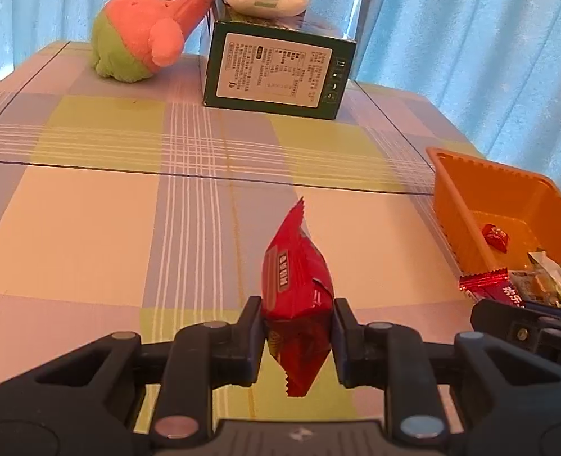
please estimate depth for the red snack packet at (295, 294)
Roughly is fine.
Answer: 13 centimetres.
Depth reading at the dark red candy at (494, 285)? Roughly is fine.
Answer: 21 centimetres.
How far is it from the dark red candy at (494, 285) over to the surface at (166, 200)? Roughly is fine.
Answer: 30 centimetres.
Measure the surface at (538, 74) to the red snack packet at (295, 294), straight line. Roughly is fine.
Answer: 101 centimetres.
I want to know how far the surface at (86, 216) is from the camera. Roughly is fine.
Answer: 36 centimetres.
